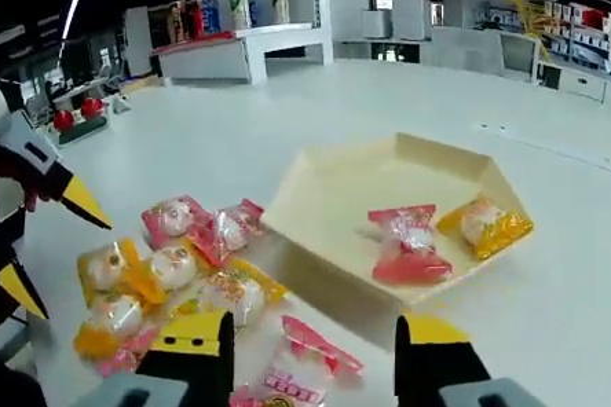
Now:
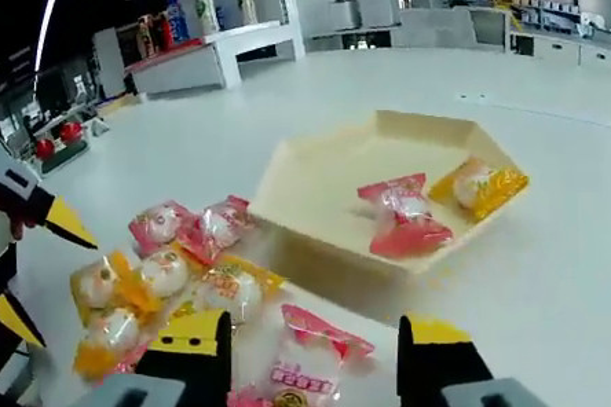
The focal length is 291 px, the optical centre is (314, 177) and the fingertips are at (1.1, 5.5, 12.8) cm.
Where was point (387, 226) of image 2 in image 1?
[392, 252]
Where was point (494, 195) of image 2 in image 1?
[498, 237]
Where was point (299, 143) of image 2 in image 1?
[318, 157]
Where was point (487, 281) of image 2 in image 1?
[480, 319]
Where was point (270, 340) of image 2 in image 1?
[267, 346]
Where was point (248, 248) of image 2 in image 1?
[256, 254]
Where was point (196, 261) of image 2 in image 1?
[204, 260]
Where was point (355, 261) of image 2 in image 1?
[356, 284]
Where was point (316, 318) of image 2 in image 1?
[312, 332]
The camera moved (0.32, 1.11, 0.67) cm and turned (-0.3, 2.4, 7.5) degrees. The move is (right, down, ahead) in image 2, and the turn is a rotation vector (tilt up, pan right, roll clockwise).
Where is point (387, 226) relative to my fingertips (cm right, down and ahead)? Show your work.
Same point in image 1: (392, 252)
Lens distortion: too large to triangulate
Depth ~ 16.8 cm
Right of the camera ~ 4.4 cm
Down from the camera ~ 2.9 cm
Offset = (right, down, depth) - fingertips = (4.4, 2.9, 16.8) - (1.1, 5.5, 12.8) = (3.3, -2.6, 4.0) cm
Is that point where the fingertips would close? no
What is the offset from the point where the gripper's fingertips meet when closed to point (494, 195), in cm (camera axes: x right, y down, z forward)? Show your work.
Same point in image 1: (498, 237)
Lens distortion: too large to triangulate
Depth ~ 15.6 cm
Right of the camera ~ 11.2 cm
Down from the camera ~ 1.1 cm
Offset = (right, down, depth) - fingertips = (11.2, 1.1, 15.6) - (1.1, 5.5, 12.8) = (10.1, -4.4, 2.8) cm
Is that point where the fingertips would close? no
